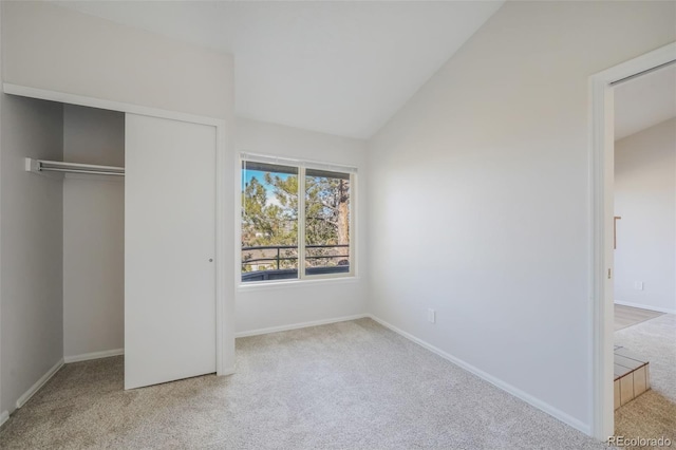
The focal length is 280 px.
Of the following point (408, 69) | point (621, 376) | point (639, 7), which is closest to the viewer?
point (639, 7)

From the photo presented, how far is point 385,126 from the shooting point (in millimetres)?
3525

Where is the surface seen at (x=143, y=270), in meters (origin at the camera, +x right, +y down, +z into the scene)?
(-1.48, 0.35, 2.14)

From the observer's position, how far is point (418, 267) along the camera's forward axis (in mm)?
3006

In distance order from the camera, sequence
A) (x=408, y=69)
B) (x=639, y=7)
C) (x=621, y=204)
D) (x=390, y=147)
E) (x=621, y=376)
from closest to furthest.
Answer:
(x=639, y=7) → (x=621, y=376) → (x=408, y=69) → (x=390, y=147) → (x=621, y=204)

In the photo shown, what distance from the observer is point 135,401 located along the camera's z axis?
1.95 meters

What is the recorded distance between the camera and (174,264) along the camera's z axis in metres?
2.22

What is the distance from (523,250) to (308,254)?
2354mm

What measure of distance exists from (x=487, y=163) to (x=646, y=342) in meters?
2.68

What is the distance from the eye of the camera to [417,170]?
303 centimetres

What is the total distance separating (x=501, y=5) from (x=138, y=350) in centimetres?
380

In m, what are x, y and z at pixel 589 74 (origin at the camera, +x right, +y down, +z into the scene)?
(1.50, -0.89, 1.68)

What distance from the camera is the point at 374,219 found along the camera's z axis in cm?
374

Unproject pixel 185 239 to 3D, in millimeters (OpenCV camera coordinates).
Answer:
(-1219, 114, 2256)

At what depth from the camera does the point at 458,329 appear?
2551 mm

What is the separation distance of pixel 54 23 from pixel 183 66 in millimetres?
763

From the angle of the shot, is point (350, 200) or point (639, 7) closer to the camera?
point (639, 7)

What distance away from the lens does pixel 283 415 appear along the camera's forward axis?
1825 millimetres

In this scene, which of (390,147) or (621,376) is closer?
(621,376)

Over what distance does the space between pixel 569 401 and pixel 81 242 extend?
395cm

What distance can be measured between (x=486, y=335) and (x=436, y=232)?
981mm

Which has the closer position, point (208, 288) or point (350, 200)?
point (208, 288)

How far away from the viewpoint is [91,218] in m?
2.57
